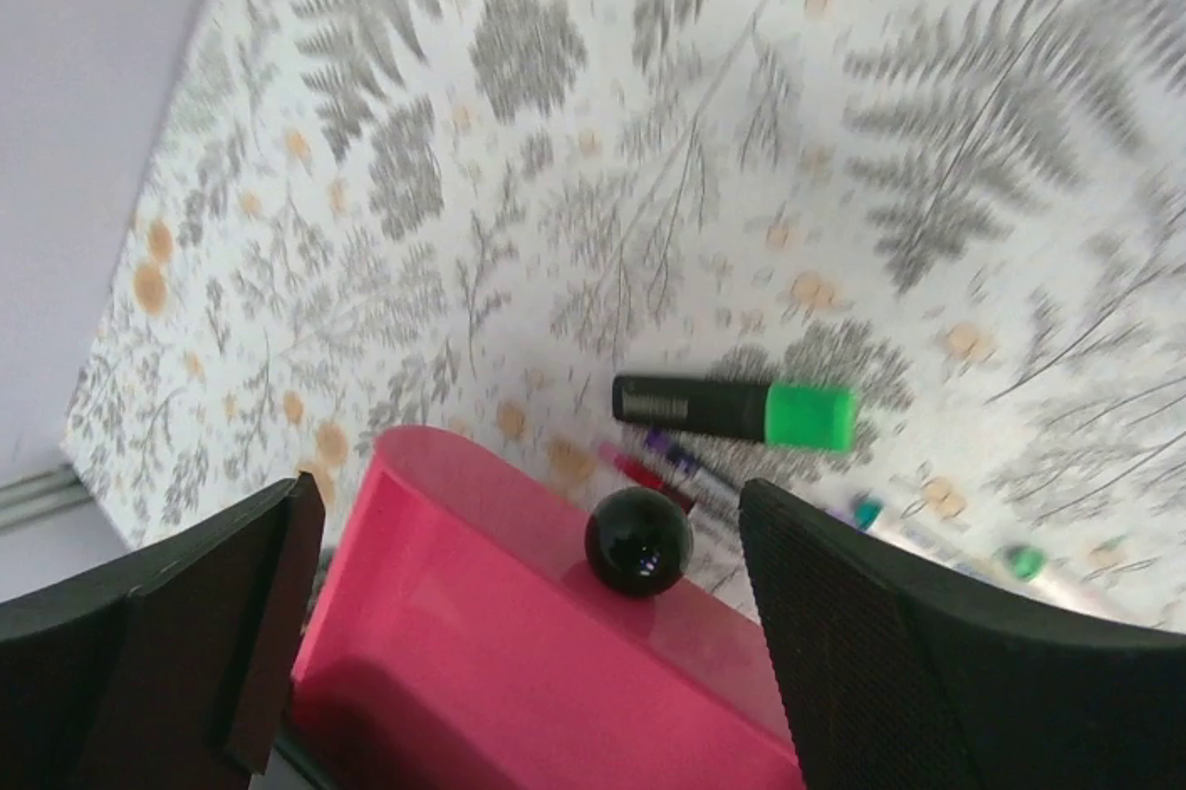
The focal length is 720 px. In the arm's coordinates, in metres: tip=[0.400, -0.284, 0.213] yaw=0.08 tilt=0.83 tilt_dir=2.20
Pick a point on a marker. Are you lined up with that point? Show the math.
Marker: at (777, 413)
Going straight down, the gripper lands at: (751, 367)
Error right in the picture ≈ 0.015 m
Error up in the picture ≈ -0.015 m
Picture right, in the arm's axes = (cos(yaw), sin(yaw)) = (cos(0.08), sin(0.08)) = (0.997, 0.080)
Picture up, in the arm's axes = (-sin(yaw), cos(yaw)) = (-0.080, 0.997)
Move = error right × picture right + error up × picture up = 0.015 × (0.997, 0.080) + (-0.015) × (-0.080, 0.997) = (0.016, -0.014) m
Target = tip + move = (0.400, -0.284) + (0.016, -0.014) = (0.416, -0.298) m
Distance to move = √(0.016² + (-0.014)²) = 0.021 m
Lined up (within 0.02 m)? 0.021 ≥ 0.02, so no
